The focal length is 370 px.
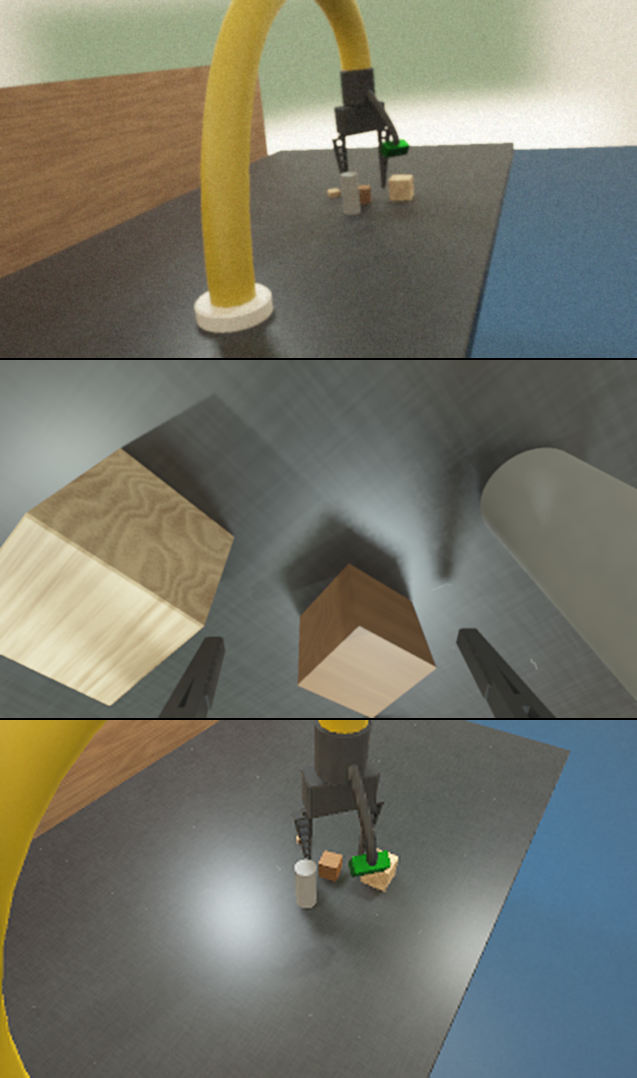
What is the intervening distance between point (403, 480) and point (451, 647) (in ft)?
0.251

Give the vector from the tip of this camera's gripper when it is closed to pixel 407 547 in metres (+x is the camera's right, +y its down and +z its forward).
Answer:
(0.022, -0.029, 0.003)

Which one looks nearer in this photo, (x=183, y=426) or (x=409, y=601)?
(x=183, y=426)

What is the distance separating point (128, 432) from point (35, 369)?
0.025m

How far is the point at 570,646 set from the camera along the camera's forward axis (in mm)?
147

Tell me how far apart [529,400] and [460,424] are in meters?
0.018

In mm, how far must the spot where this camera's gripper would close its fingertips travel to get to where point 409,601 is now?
30

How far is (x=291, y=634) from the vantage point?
14.0 cm

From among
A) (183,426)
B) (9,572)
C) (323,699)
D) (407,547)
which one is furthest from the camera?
(323,699)

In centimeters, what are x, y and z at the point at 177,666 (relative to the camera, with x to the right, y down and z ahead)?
(-5.7, 5.1, 14.7)

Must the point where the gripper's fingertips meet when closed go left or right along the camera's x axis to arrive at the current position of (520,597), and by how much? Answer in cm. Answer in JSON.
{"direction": "right", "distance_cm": 6.6}

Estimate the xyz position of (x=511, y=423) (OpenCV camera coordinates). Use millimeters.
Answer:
(53, -32, 101)

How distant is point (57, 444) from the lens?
0.101 m

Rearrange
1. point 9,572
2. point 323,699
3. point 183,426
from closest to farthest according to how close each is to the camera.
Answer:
point 9,572 < point 183,426 < point 323,699

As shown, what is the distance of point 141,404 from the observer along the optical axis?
9.6 cm

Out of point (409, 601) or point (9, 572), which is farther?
point (409, 601)

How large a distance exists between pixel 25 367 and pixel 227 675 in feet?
0.396

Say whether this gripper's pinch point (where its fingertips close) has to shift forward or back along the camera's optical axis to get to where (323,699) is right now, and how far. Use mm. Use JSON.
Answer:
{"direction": "forward", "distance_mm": 43}

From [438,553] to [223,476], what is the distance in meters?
0.073

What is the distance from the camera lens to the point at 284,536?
11.7 cm

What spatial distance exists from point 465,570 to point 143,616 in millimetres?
100

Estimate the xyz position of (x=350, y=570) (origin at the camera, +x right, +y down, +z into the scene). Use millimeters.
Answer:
(11, 11, 120)

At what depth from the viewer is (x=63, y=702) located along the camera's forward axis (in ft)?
0.516

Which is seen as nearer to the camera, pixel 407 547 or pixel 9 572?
pixel 9 572

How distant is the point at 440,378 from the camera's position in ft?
0.310

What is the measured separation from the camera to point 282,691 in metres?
0.157

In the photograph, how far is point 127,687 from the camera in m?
0.092
